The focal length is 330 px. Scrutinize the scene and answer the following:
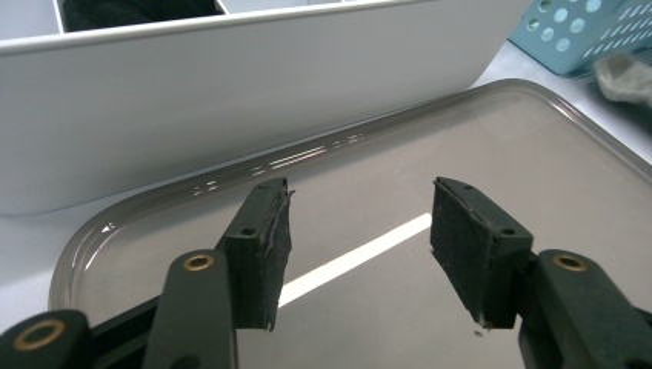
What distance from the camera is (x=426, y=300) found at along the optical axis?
5.59 inches

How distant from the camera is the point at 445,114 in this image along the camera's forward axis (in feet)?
0.715

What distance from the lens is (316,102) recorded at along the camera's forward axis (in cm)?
16.0

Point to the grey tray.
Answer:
(538,154)

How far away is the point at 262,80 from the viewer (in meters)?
0.133

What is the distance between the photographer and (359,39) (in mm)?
140

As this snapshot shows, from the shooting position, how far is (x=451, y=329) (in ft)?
0.447

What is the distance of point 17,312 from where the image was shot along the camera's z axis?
0.116m

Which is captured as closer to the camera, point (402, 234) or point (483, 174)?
point (402, 234)

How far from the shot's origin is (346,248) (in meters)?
0.151

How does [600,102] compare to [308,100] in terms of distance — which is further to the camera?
[600,102]

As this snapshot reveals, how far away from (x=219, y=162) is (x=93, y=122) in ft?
0.188

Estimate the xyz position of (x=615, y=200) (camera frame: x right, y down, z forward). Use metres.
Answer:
(0.171, 0.010, 0.196)

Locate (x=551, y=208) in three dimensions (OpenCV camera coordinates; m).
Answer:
(0.125, 0.013, 0.184)

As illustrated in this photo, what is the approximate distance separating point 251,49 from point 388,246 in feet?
0.331

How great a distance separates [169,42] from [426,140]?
147 mm

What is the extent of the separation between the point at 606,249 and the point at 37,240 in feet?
0.865

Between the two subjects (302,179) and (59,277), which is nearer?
(59,277)
